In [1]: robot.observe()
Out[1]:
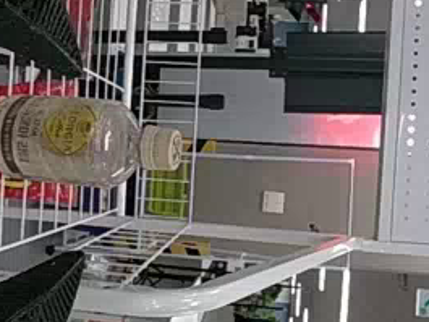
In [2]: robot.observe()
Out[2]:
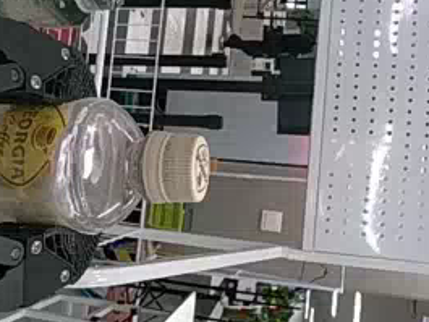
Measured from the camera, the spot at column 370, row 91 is 49.2 cm away.
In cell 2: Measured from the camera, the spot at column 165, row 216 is 192.0 cm away.
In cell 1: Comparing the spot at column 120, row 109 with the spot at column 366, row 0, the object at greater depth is the spot at column 366, row 0.
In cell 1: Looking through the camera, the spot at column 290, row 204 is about 204.8 cm away.
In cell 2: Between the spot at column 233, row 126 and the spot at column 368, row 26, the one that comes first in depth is the spot at column 368, row 26.
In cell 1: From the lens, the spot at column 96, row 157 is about 22.9 cm away.
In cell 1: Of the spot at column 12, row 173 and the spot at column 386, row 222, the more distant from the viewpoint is the spot at column 386, row 222.
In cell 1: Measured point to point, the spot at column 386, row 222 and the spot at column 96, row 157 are 36.6 cm apart.
